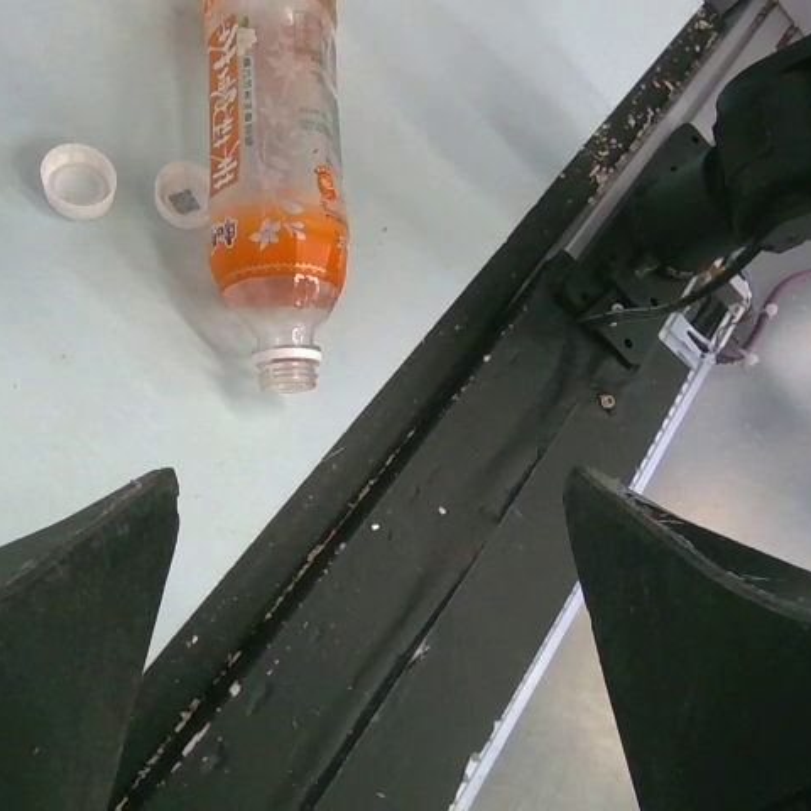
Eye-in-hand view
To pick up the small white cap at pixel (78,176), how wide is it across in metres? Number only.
0.031
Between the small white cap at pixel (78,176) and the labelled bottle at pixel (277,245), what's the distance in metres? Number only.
0.108
